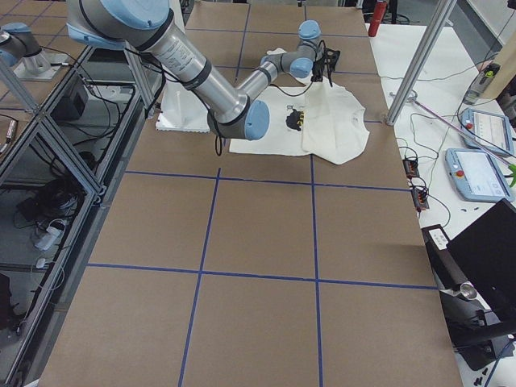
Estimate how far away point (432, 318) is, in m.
0.94
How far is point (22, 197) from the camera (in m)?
2.07
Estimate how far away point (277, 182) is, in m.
1.25
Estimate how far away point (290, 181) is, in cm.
125.4
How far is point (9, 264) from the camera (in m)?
1.80
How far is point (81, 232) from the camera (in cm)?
199.5
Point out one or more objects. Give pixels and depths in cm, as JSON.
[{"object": "aluminium frame post", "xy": [441, 14], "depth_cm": 101.8}, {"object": "red cylinder bottle", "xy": [379, 13], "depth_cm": 198.5}, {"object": "aluminium frame equipment rack", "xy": [64, 162], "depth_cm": 181.6}]
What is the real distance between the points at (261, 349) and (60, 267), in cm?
150.5
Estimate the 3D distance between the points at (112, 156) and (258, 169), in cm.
157.4
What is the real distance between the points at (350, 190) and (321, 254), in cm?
31.8
